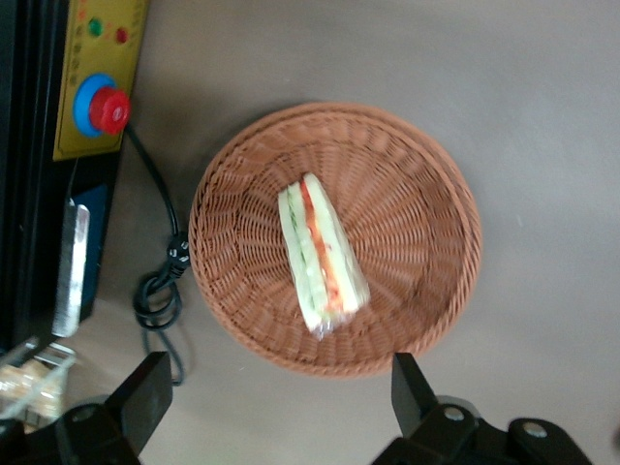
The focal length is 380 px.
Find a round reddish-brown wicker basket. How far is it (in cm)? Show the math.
Location: (224, 194)
Opposite edges: (189, 240), (480, 240)
Span in the image = 480 − 189 = 291 px
Real span ≈ 28.7 cm
Depth = focal length × real span ÷ span in the image = 380 × 28.7 ÷ 291 = 37.5 cm
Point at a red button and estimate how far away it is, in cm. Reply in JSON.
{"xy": [108, 110], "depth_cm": 32.9}
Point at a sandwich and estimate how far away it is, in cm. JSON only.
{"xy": [322, 254], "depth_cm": 33.4}
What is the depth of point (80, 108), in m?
0.312
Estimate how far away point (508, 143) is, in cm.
37.3
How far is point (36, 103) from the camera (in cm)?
27.4
